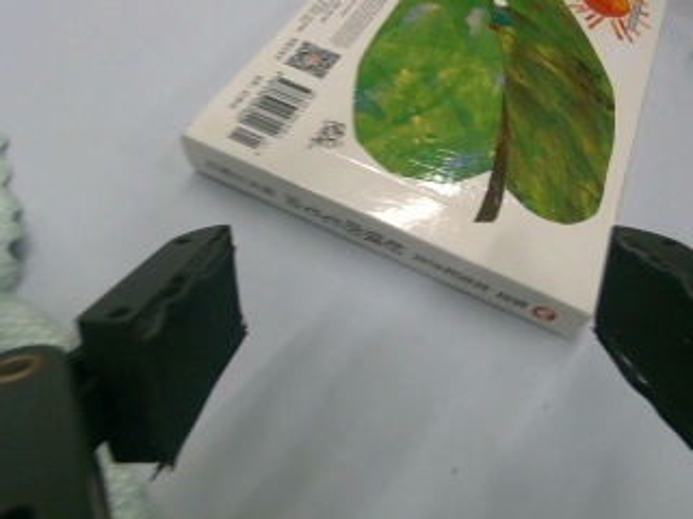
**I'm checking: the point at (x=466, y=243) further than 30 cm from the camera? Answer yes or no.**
no

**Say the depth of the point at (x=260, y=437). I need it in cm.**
12.3 cm

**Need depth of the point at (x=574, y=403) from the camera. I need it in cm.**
12.7 cm

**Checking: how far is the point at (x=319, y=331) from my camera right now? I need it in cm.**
13.6 cm

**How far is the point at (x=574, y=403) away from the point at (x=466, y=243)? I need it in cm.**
5.5 cm

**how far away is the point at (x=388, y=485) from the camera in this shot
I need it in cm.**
11.8 cm

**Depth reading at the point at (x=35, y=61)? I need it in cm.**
17.9 cm

